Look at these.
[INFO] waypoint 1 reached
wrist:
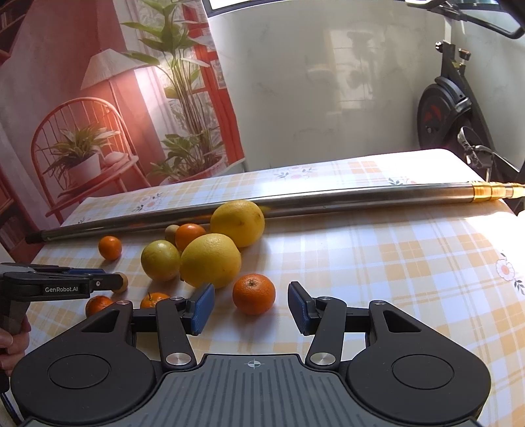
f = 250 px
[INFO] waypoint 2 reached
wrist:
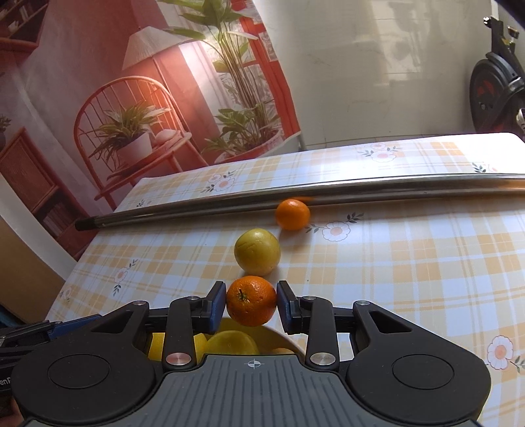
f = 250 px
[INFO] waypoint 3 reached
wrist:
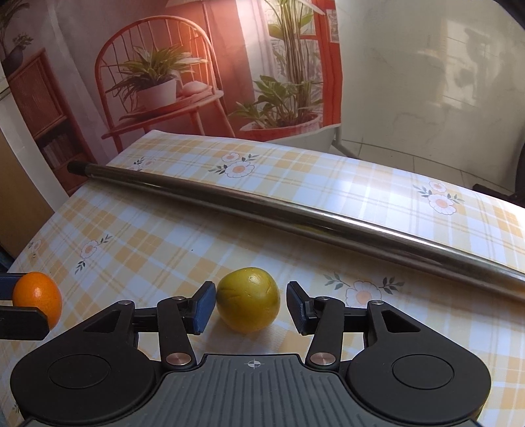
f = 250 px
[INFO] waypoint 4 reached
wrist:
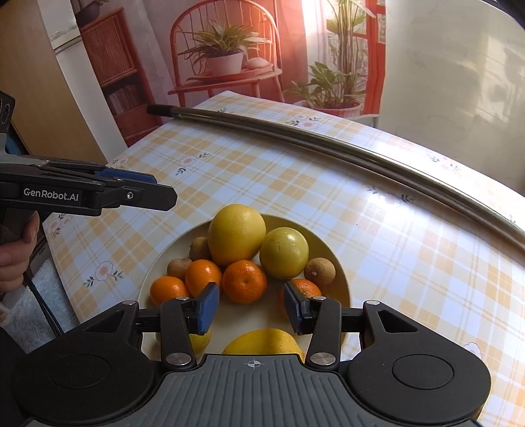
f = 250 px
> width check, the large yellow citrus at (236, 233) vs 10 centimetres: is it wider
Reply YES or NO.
NO
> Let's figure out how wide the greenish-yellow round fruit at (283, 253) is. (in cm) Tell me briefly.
The greenish-yellow round fruit at (283, 253) is approximately 4.4 centimetres in width.
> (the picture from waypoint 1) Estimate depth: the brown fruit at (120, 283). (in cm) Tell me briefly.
Along the camera's viewing axis, the brown fruit at (120, 283) is 25.9 centimetres out.
